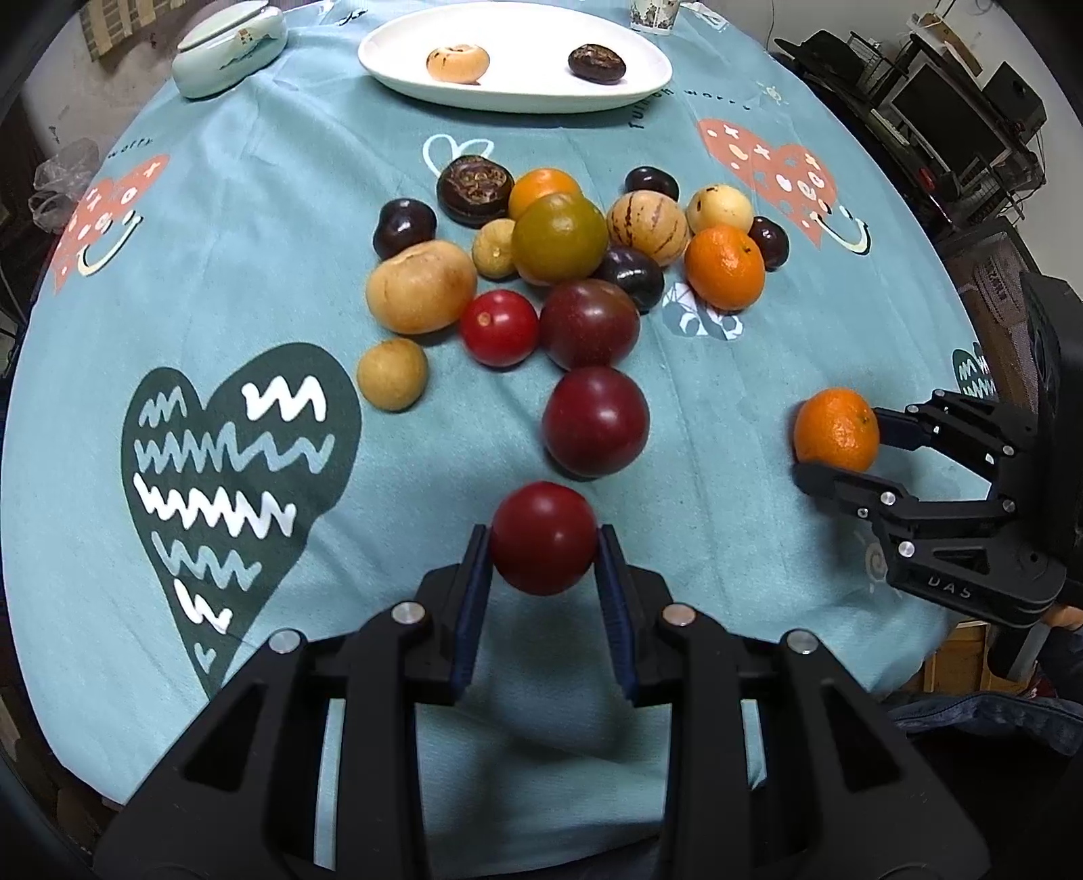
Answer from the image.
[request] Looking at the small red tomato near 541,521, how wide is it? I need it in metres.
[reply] I'd estimate 0.029m.
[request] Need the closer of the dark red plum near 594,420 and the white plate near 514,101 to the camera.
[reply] It looks like the dark red plum is nearer.
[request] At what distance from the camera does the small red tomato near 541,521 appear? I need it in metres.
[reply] Its depth is about 0.107m.
